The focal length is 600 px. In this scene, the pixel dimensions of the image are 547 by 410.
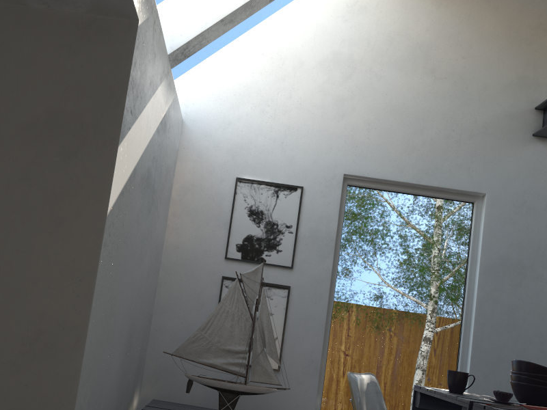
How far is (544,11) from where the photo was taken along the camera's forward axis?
4638 mm

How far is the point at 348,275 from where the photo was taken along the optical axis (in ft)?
13.9

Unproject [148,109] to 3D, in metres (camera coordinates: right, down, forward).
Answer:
(-0.61, -0.47, 2.94)

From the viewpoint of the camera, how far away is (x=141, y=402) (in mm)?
3864

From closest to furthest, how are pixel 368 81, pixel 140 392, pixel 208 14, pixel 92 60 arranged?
pixel 92 60, pixel 208 14, pixel 140 392, pixel 368 81

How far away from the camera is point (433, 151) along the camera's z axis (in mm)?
4368

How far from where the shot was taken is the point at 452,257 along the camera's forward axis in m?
4.31

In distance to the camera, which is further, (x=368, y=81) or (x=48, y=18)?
(x=368, y=81)

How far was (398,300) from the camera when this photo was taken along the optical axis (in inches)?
166

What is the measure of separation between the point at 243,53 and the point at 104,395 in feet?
8.87

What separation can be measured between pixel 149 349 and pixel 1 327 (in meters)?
1.83

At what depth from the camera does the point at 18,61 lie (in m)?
2.42

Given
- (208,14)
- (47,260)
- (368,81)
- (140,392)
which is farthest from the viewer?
(368,81)

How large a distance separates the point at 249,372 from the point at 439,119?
222 cm

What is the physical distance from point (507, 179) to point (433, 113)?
26.8 inches

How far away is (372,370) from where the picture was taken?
4.11 metres

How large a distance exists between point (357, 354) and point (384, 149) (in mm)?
1447

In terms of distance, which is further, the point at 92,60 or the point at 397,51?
the point at 397,51

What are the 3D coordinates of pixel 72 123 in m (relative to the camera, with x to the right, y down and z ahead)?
(-0.81, -0.33, 2.38)

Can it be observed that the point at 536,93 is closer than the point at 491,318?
No

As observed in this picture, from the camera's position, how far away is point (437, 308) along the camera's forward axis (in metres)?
4.23

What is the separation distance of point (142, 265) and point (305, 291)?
126 centimetres

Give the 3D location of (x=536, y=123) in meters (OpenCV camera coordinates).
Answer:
(1.82, -0.55, 4.46)
